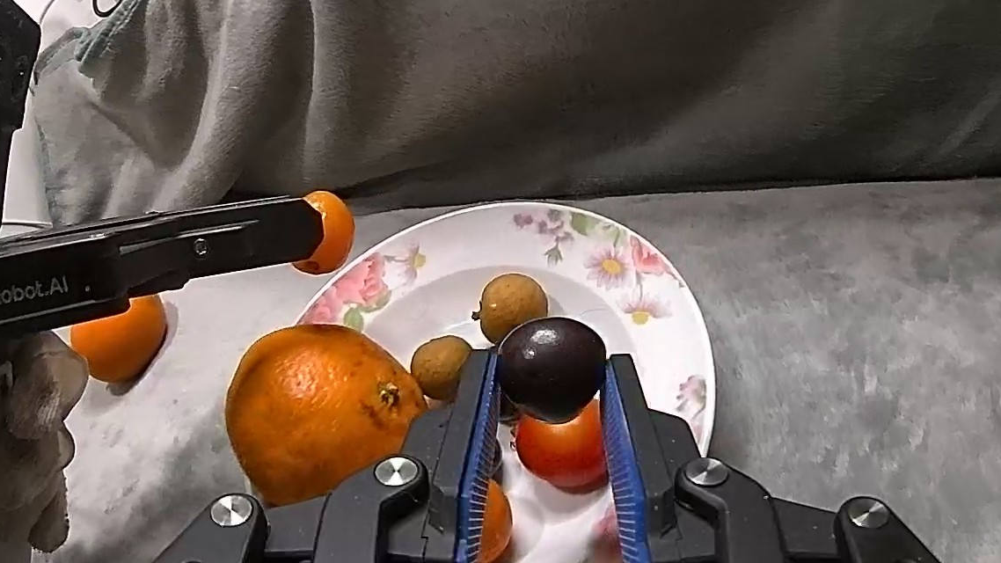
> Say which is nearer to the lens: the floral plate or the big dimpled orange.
the big dimpled orange
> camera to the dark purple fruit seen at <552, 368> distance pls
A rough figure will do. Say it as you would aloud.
eleven centimetres
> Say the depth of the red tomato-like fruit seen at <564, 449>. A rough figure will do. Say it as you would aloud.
fifteen centimetres
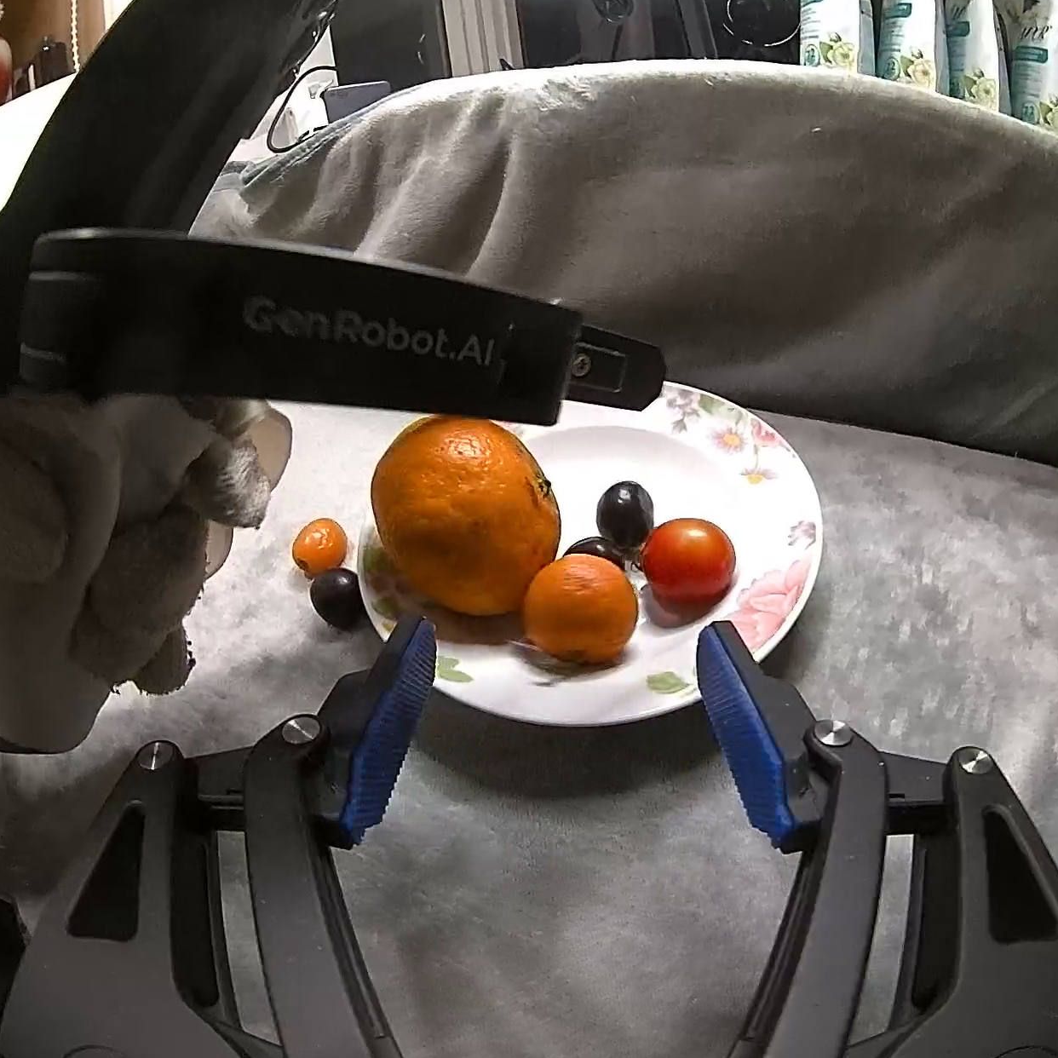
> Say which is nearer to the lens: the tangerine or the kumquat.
the tangerine
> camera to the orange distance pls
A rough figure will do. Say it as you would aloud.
sixteen centimetres
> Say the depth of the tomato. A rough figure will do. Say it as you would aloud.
seventeen centimetres
